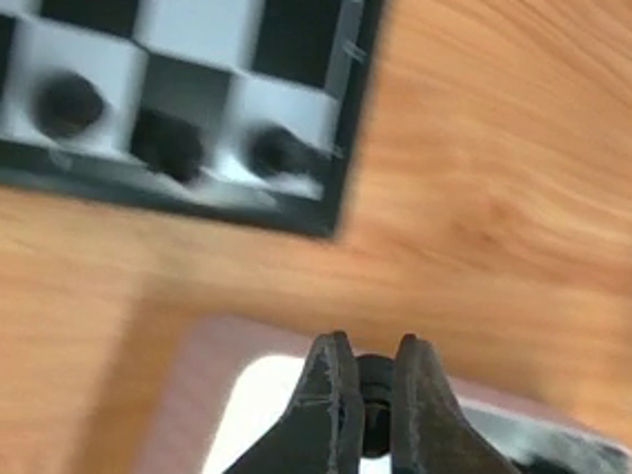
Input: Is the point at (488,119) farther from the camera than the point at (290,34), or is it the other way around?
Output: Probably the point at (488,119).
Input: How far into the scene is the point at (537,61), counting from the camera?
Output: It's about 0.363 metres away.
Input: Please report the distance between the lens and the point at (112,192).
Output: Somewhere near 0.286 metres.
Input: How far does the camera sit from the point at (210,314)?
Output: It's roughly 0.321 metres from the lens.
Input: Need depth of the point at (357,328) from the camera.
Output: About 0.348 metres from the camera.
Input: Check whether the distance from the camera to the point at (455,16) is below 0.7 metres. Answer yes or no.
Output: Yes.
